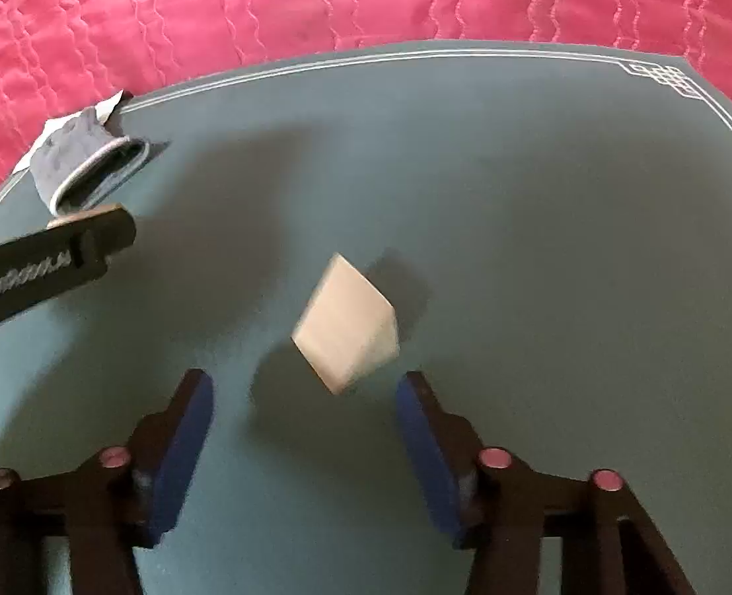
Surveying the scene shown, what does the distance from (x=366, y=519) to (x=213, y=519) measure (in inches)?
1.93

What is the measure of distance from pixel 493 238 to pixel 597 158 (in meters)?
0.098

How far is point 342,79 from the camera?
11.59 inches

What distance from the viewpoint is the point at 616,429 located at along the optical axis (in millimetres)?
113

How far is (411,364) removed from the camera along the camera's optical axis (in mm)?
140

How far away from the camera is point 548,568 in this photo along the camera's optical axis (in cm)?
9.1

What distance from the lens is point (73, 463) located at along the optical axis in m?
0.123

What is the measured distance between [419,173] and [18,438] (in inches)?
9.51

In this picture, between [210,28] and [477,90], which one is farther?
[210,28]

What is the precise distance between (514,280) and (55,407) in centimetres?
20.6

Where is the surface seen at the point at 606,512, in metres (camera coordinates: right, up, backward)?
(0.050, -0.043, -0.063)

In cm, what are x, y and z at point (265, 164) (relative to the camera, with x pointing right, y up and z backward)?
(-5.9, 8.1, -23.1)

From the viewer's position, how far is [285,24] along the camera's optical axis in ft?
1.074

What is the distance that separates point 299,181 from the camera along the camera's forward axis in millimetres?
214

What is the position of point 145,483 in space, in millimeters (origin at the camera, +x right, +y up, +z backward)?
(-42, -38, -66)

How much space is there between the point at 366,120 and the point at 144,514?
0.246 meters

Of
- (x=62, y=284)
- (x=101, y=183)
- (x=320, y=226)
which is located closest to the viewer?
(x=62, y=284)

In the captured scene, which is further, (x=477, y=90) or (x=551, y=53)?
(x=551, y=53)

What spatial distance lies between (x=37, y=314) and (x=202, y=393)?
160 mm

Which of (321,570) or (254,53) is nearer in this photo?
(321,570)

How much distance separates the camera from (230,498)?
0.115 meters

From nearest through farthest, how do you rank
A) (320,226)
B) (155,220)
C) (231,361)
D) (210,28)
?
(231,361) < (320,226) < (155,220) < (210,28)

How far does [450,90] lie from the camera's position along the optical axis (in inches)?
10.25
